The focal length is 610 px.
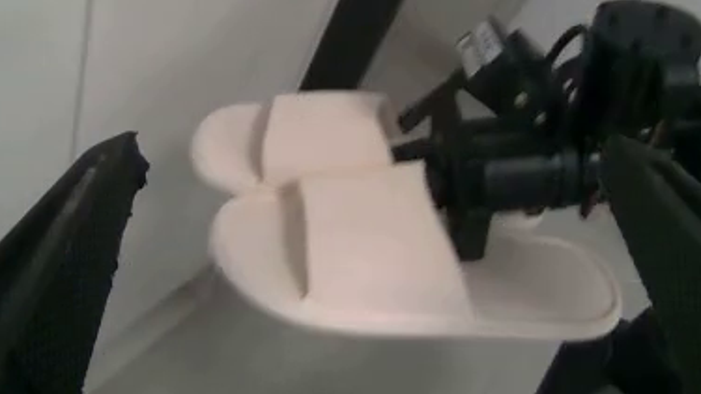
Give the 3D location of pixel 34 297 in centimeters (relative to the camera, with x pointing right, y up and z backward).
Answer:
(-4.5, -1.4, -8.4)

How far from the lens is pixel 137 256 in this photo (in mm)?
445

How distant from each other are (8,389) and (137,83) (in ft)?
0.872

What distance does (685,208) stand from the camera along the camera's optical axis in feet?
0.349

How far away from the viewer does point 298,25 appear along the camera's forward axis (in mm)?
447

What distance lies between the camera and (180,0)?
1.024 feet

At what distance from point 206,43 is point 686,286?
0.308 metres

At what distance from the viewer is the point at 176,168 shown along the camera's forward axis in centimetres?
41.2

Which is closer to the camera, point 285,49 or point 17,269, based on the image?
point 17,269

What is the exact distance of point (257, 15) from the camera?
0.389 meters

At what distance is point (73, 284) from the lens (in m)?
0.097

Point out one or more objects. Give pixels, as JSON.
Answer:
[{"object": "white slippers", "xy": [365, 232]}]

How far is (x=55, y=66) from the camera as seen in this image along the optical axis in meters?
0.258

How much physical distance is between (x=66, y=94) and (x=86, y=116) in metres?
0.023

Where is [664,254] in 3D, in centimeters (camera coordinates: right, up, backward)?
(5.5, -1.0, -10.9)

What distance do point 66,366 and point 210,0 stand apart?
28.0 cm
